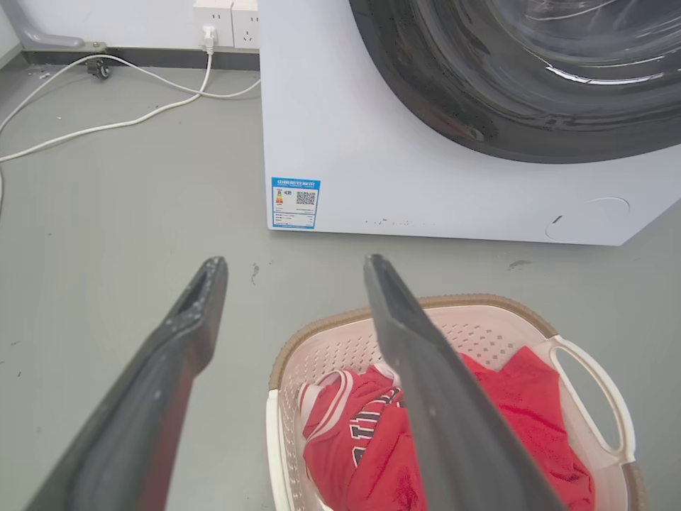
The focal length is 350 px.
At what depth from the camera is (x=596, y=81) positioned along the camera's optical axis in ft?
1.15

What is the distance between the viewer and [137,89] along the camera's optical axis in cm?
86.0

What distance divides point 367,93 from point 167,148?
0.55m

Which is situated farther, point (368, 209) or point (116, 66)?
point (116, 66)

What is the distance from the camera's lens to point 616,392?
325 millimetres

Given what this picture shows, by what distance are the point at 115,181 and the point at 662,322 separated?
3.347 ft

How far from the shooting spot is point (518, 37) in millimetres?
330

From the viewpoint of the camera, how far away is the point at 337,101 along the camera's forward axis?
0.38 m

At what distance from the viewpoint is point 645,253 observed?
68.5 centimetres

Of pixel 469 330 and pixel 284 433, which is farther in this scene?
pixel 469 330

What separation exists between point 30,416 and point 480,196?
2.257 ft

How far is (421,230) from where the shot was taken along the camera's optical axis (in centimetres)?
59.5

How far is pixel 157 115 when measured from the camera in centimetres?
79.8

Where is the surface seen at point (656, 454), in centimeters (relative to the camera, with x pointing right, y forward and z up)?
(41.4, 47.6, -26.1)

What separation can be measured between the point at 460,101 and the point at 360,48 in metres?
0.11

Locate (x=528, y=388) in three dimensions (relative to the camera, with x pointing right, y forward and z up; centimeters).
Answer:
(20.0, 39.3, -14.2)

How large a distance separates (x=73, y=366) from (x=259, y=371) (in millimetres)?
263

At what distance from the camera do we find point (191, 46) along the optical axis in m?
0.91

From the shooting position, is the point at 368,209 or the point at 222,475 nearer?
the point at 222,475

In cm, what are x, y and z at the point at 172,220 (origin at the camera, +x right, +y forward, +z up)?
(-31.2, 61.2, 6.5)

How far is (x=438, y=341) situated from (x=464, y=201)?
50.7cm

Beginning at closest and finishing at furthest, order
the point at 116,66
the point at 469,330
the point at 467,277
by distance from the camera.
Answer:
the point at 469,330 < the point at 467,277 < the point at 116,66

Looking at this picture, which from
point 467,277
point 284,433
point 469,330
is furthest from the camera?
point 467,277
